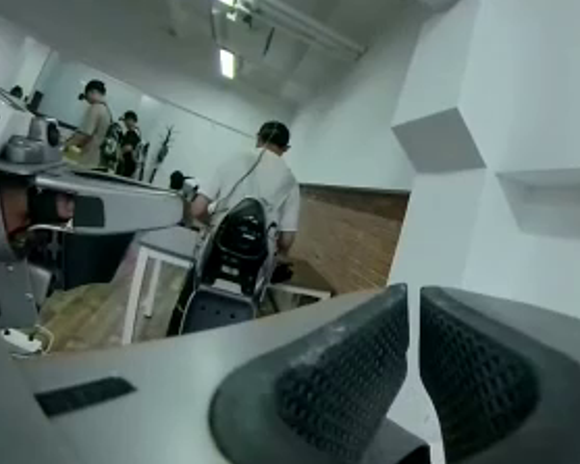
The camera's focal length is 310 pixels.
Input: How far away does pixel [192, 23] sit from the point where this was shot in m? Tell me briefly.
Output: Depth: 4.79 metres.
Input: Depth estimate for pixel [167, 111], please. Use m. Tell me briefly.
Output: Somewhere near 5.96 metres.
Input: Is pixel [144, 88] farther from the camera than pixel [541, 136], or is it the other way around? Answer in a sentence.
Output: That would be pixel [144, 88].
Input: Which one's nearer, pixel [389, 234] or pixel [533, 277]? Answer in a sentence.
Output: It looks like pixel [533, 277] is nearer.
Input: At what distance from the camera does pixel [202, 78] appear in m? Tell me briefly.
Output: Depth: 5.75 metres.
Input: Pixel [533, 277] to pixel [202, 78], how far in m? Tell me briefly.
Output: ~6.31 metres
